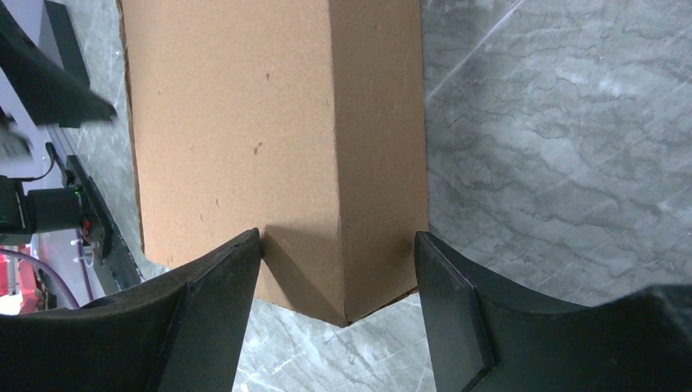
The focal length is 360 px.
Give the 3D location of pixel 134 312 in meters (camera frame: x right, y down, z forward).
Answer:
(-0.040, 0.022, 0.065)

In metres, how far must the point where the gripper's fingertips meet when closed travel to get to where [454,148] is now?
0.064

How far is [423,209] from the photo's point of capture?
151 mm

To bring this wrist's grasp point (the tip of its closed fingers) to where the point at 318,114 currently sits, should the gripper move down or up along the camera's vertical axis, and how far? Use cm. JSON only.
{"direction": "up", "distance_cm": 4.6}

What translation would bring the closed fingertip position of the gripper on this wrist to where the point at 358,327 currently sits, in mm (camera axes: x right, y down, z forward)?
(9, 58, 53)

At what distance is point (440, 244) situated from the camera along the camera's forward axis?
0.121 metres

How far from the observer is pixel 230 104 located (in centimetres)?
15.5

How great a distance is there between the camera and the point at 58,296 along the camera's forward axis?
759mm

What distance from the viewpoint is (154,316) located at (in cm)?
6.9

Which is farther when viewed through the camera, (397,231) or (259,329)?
(259,329)

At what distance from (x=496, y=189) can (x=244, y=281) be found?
0.105 meters

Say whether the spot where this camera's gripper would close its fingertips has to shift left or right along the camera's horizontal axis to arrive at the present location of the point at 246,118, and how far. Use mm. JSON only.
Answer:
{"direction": "left", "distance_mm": 39}

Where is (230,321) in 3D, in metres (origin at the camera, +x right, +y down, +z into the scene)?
(-0.038, 0.040, 0.110)

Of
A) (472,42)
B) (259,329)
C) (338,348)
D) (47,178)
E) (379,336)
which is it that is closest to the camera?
(472,42)

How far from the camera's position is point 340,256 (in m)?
0.120

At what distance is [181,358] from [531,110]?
138mm

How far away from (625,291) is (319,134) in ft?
0.388

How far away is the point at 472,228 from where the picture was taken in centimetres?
15.3

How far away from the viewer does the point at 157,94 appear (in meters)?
0.200

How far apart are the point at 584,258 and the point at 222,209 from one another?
15.1 centimetres

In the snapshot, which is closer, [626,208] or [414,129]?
[626,208]

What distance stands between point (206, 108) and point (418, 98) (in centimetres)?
9.9

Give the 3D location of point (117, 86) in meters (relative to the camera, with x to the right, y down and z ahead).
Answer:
(-0.281, -0.130, 0.420)

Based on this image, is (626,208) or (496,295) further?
(626,208)

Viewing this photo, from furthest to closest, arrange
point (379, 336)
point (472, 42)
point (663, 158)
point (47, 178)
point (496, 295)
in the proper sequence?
point (47, 178), point (379, 336), point (472, 42), point (663, 158), point (496, 295)

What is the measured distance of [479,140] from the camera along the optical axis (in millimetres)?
148
